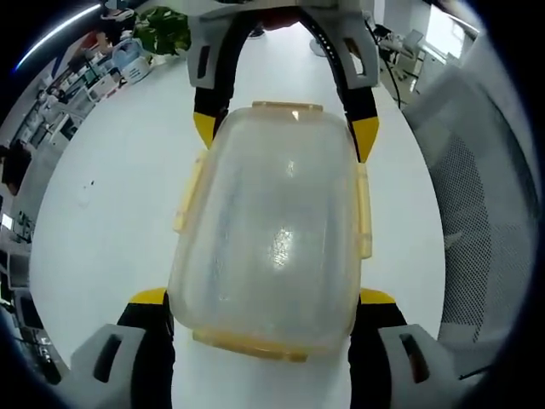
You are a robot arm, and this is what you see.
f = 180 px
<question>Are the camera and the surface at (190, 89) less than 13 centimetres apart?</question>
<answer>nope</answer>
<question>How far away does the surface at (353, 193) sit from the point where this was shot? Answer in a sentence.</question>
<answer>Seen from the camera, the surface at (353, 193) lies at a depth of 10 centimetres.</answer>
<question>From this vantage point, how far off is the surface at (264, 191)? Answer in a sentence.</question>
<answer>Looking through the camera, the surface at (264, 191) is about 11 centimetres away.</answer>
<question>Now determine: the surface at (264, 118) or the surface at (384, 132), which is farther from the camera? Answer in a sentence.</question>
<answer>Comparing the surface at (264, 118) with the surface at (384, 132), the object at greater depth is the surface at (384, 132).</answer>
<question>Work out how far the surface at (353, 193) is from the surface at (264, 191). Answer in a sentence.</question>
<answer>The actual distance between the surface at (353, 193) and the surface at (264, 191) is close to 5 centimetres.</answer>
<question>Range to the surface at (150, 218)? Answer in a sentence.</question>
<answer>The picture puts the surface at (150, 218) at a depth of 18 centimetres.</answer>
